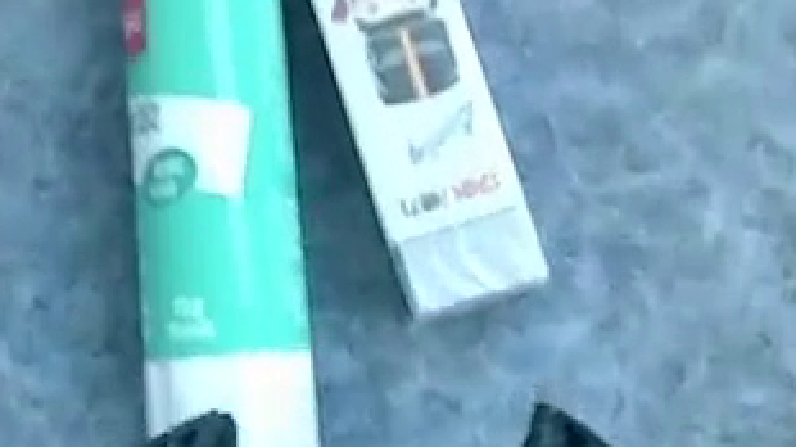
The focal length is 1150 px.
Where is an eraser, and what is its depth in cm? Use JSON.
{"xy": [458, 224], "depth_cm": 13.1}
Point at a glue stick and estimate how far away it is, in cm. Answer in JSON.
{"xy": [214, 147], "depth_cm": 13.4}
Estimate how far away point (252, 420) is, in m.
0.132
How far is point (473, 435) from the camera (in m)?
0.141
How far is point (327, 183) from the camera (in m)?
0.149
